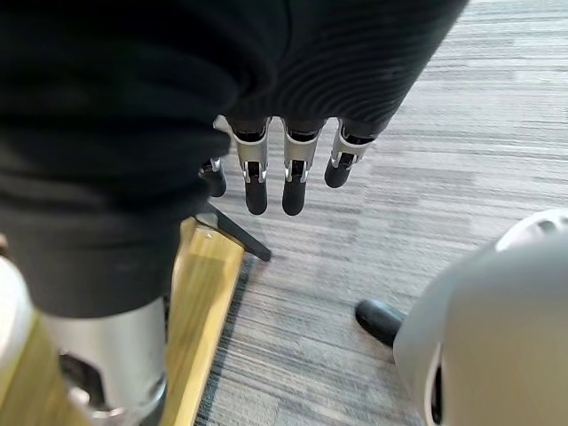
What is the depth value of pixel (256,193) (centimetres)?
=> 16.1
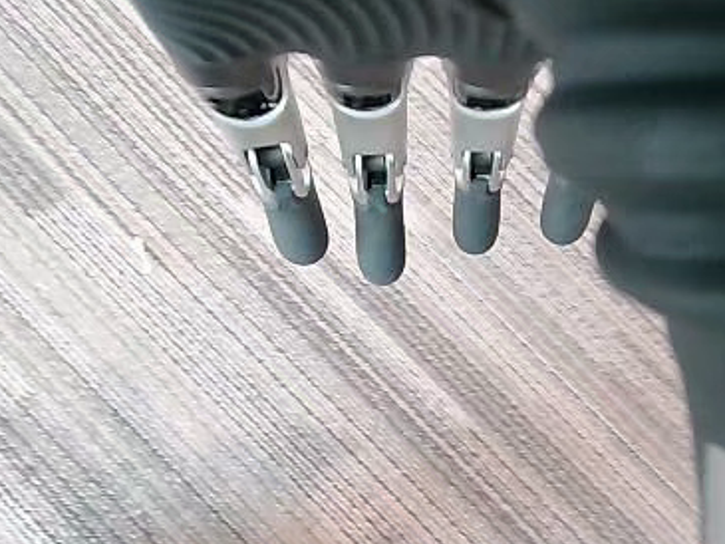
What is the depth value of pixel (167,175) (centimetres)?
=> 44.5
